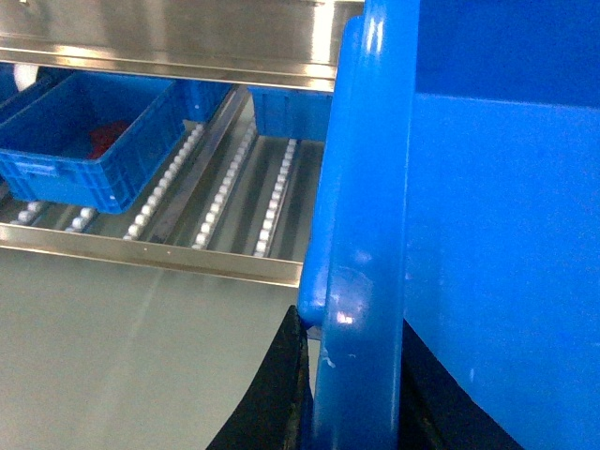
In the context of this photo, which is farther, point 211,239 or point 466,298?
point 211,239

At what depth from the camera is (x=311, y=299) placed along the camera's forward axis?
8.1cm

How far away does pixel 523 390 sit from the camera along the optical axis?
21.1 cm

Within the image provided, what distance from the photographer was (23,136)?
1.003 meters

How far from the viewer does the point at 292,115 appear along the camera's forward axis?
1023 millimetres

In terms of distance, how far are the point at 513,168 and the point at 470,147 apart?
0.032 metres

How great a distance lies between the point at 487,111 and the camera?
10.76 inches

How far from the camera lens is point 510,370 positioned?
21.5 cm

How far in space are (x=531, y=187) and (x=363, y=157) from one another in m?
0.219

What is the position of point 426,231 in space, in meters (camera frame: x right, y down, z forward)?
(0.076, -0.002, 0.247)

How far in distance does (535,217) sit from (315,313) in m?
0.224

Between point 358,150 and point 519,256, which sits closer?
point 358,150

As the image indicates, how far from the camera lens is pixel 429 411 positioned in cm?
6.8

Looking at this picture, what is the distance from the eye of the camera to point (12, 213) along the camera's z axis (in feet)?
3.416

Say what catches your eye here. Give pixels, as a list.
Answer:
- blue crate (89, 141)
- roller shelf (226, 201)

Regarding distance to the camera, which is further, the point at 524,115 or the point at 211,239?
the point at 211,239

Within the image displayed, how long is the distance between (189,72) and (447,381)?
0.486 m

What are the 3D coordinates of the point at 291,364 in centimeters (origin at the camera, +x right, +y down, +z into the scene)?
(-0.4, 2.7, 8.0)
